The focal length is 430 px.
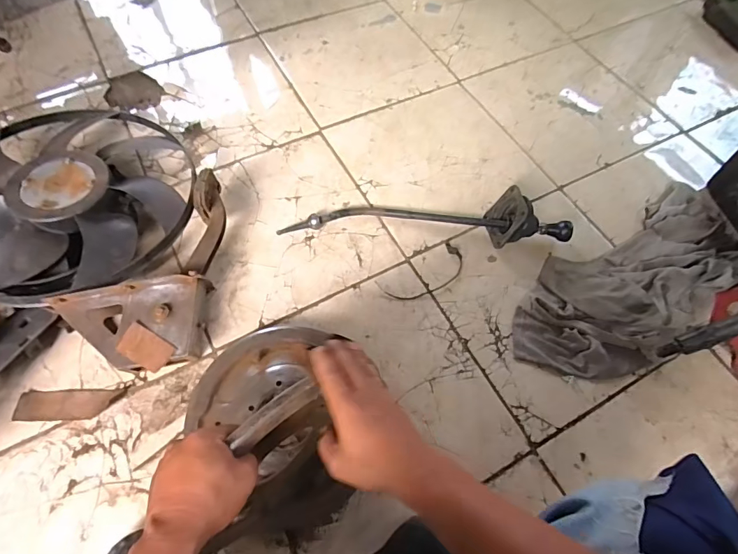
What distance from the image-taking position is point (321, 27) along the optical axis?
1.13 m

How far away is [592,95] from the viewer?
41.67 inches

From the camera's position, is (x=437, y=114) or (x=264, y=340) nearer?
(x=264, y=340)

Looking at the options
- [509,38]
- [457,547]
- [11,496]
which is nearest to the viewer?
[457,547]

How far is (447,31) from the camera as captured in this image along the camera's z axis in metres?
1.14

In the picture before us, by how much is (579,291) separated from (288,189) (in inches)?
24.57

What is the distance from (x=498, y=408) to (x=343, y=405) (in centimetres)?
42.7

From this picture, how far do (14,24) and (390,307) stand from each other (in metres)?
1.22

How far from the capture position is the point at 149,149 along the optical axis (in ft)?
3.14

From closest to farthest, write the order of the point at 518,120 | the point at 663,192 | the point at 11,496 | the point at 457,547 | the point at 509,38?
the point at 457,547 → the point at 11,496 → the point at 663,192 → the point at 518,120 → the point at 509,38

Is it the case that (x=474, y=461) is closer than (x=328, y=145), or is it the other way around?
(x=474, y=461)

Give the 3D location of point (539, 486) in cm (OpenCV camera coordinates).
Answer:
(26.4, 32.4, 66.6)

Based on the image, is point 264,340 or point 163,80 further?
point 163,80

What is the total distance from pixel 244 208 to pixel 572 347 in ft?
2.27

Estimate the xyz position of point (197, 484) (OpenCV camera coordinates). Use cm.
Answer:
(-14.0, 16.9, 35.1)

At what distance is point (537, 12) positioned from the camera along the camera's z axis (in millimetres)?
1186

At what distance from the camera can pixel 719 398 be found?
72.4 cm

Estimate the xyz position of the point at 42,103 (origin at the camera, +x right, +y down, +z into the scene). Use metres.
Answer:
(-0.760, -0.402, 1.000)

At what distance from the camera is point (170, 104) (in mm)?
1031

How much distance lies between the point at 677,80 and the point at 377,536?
1245 mm

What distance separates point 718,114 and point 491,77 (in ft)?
1.75

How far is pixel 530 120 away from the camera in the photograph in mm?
1021

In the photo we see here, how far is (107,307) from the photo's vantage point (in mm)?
721
